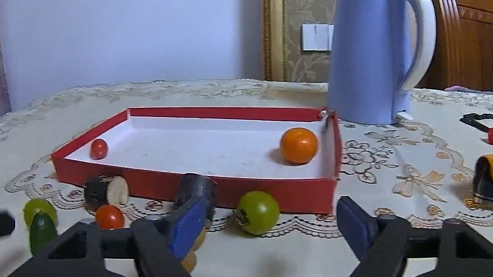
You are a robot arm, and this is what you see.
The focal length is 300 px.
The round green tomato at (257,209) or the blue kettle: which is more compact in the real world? round green tomato
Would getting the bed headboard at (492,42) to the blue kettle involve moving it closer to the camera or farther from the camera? closer
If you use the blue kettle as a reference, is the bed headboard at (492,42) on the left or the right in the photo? right
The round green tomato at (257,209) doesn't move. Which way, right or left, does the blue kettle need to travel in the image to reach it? left
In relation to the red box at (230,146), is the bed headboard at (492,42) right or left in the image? right
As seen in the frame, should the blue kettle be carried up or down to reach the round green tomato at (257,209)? down
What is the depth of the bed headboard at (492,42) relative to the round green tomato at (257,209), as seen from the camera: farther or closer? farther
